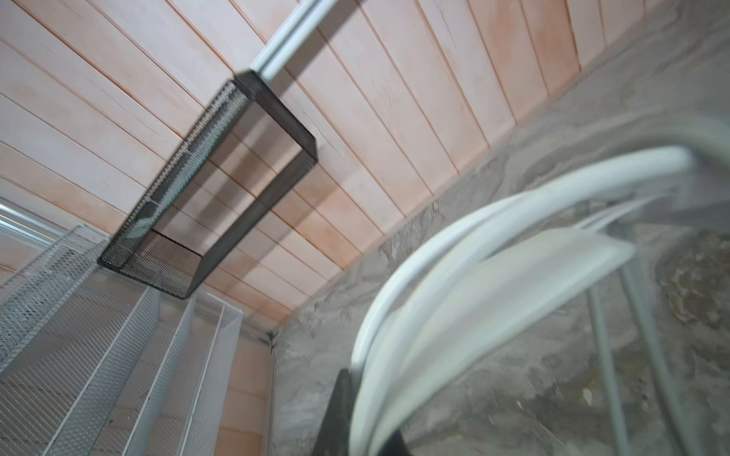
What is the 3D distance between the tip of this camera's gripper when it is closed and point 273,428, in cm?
53.1

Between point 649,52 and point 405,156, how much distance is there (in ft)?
1.307

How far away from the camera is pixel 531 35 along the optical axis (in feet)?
1.490

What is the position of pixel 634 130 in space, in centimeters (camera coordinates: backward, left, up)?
(-35.4, -38.4, 13.6)

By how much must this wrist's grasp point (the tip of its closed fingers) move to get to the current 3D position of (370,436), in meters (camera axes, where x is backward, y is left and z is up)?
(0.037, -0.004, 0.009)

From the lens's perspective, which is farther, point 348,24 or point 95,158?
point 95,158

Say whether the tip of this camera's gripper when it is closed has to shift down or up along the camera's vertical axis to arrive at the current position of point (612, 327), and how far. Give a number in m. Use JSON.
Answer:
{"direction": "down", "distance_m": 0.038}

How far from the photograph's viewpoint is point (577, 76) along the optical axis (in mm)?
485

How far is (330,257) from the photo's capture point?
0.631 metres

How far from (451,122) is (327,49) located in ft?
0.867

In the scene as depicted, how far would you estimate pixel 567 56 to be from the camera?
482 mm

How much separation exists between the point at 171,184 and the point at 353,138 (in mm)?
307

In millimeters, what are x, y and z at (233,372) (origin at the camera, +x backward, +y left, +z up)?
(-602, 291, -303)

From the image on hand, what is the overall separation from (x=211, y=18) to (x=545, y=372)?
612 mm

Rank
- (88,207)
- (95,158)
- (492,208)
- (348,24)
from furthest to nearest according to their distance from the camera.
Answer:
1. (88,207)
2. (95,158)
3. (348,24)
4. (492,208)

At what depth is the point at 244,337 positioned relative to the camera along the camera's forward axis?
672 mm

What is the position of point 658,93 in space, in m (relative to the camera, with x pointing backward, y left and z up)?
(-0.360, -0.423, 0.186)

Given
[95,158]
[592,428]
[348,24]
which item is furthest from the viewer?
[95,158]

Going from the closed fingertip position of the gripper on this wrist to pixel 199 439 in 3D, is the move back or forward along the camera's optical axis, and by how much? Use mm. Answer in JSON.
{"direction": "forward", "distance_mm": 264}

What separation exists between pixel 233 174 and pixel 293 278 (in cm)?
27.2

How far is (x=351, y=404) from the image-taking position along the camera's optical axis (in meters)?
0.074

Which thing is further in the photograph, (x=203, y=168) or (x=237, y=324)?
(x=237, y=324)

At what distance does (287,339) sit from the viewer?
624mm

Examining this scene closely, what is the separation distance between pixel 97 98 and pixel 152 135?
3.07 inches

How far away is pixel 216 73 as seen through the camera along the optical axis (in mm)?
408

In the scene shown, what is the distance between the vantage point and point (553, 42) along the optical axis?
465 millimetres

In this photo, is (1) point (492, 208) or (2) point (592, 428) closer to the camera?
(1) point (492, 208)
